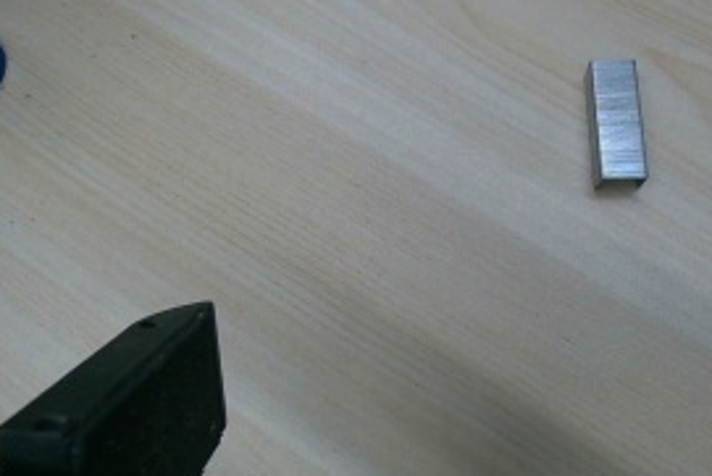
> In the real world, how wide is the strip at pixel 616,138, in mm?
Approximately 14 millimetres.
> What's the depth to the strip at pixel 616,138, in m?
Close to 0.152 metres.
